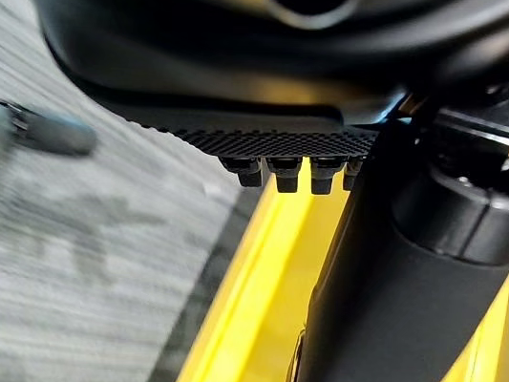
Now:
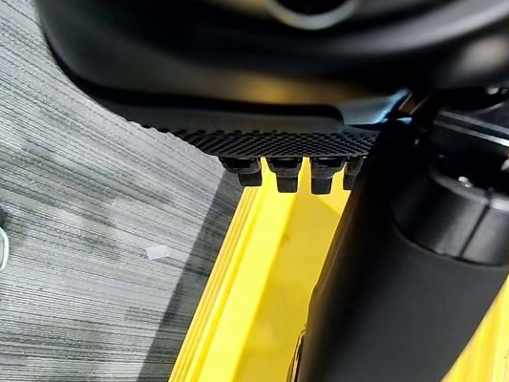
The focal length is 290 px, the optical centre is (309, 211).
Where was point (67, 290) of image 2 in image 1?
[141, 204]
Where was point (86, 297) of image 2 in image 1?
[155, 214]
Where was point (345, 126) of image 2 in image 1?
on the gripper
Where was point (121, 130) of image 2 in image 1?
hidden
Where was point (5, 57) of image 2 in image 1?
hidden
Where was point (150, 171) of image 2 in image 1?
hidden
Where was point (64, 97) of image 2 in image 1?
hidden
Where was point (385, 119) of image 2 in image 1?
on the gripper
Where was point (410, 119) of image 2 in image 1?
on the gripper
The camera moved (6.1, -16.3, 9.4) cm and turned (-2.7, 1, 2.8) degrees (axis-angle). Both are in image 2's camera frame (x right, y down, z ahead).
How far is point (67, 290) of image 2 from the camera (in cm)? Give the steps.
Same point in image 1: (141, 204)
Lens distortion: small
Corrected for the turn = (141, 204) rotated by (2.7, -1, -2.8) degrees = (133, 199)
Shift in y = 199 - 290 = -91 px
Pixels from centre = 199 - 211 = -12 px
Depth = (focal length * move down - pixels from centre * move ahead) / shift = (290 * (-16.3) - (-12) * 9.4) / (-91) = (-4727 - (-112.8)) / (-91) = -4614.2 / (-91) = 50.7 cm
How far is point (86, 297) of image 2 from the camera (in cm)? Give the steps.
Same point in image 1: (155, 214)
Lens distortion: small
Corrected for the turn = (155, 214) rotated by (2.7, -1, -2.8) degrees = (148, 208)
Shift in y = 208 - 297 = -89 px
Pixels from centre = 208 - 211 = -3 px
Depth = (focal length * move down - pixels from centre * move ahead) / shift = (290 * (-16.3) - (-3) * 9.4) / (-89) = (-4727 - (-28.2)) / (-89) = -4698.8 / (-89) = 52.8 cm
